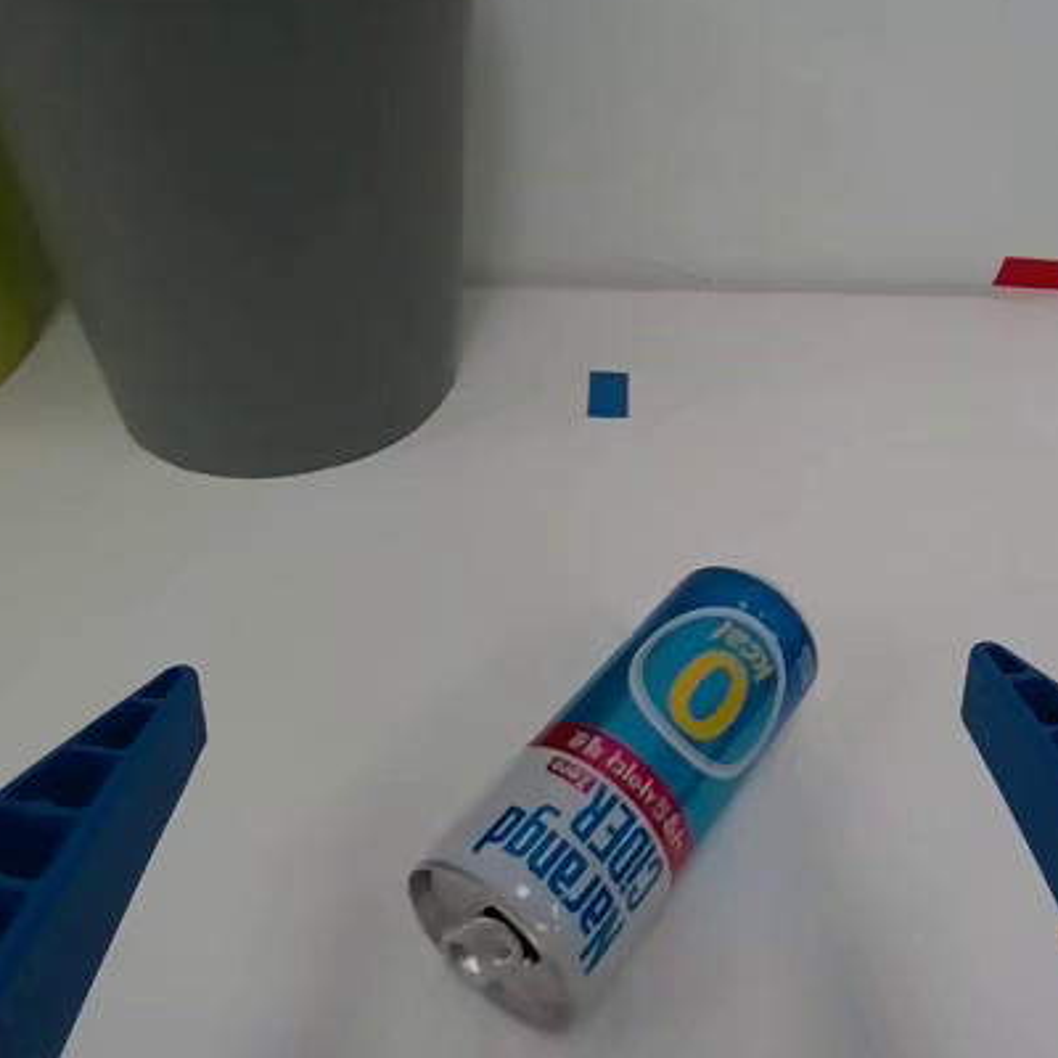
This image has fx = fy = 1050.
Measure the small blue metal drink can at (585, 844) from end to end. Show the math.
True span ~ 13.8 cm
Edges: (463, 983), (795, 609)
Span in the image = sqrt((795 - 463)**2 + (983 - 609)**2) = 500 px
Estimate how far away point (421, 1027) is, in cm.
26.0
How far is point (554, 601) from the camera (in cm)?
38.3
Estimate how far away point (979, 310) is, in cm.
57.1
